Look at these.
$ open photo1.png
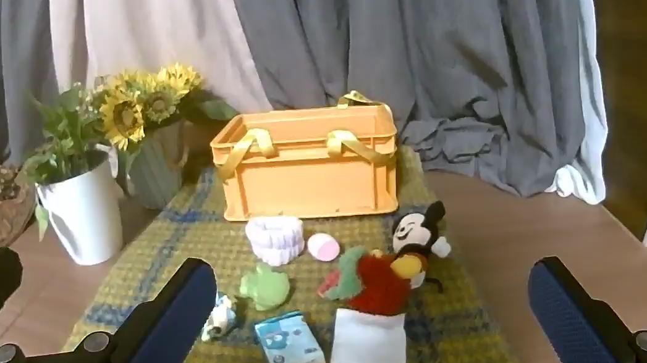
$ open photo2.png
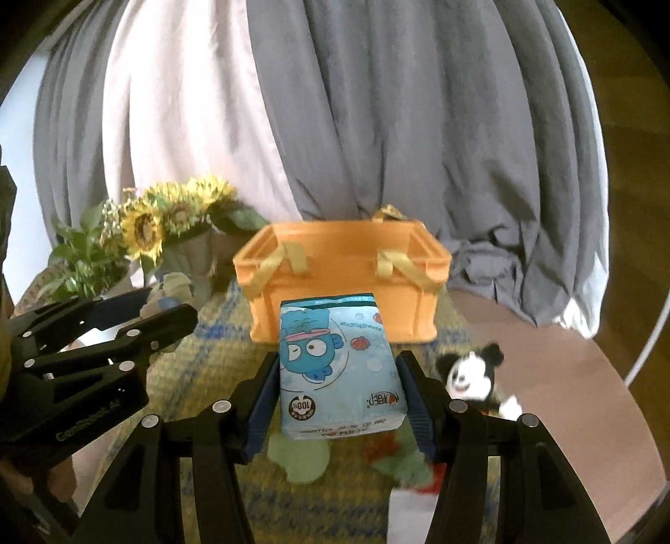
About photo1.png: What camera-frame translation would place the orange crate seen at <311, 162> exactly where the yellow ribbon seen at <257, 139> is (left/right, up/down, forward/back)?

left by 7.7 cm, up by 3.3 cm and back by 2.9 cm

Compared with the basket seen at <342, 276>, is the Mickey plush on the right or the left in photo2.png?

right

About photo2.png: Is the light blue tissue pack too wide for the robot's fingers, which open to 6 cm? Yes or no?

no

